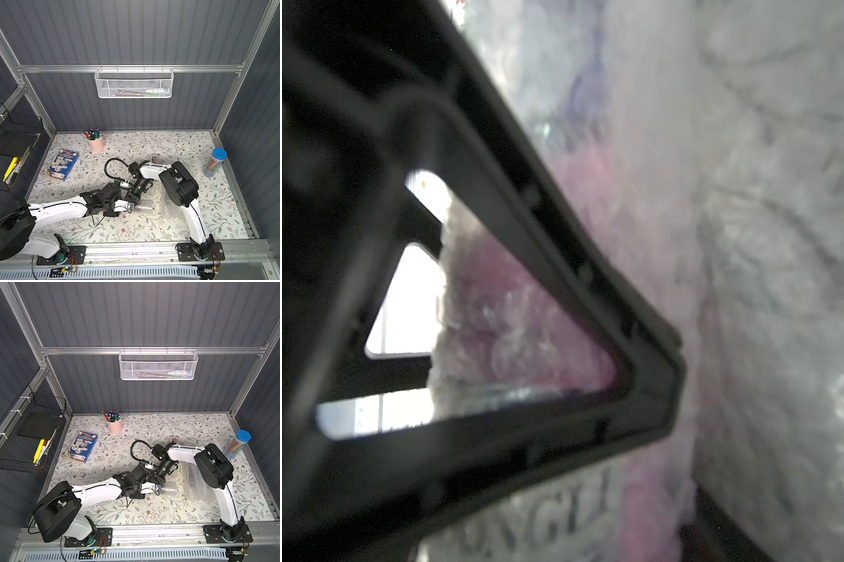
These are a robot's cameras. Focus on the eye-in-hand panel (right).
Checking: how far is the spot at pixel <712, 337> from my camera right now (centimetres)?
8.9 centimetres
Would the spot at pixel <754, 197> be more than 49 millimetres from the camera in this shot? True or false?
true
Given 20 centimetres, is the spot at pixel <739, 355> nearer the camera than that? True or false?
true
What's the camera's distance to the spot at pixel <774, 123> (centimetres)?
8.2 centimetres
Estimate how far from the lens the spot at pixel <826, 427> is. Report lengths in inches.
2.9 inches
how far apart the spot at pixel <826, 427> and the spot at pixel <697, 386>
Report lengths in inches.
1.1 inches
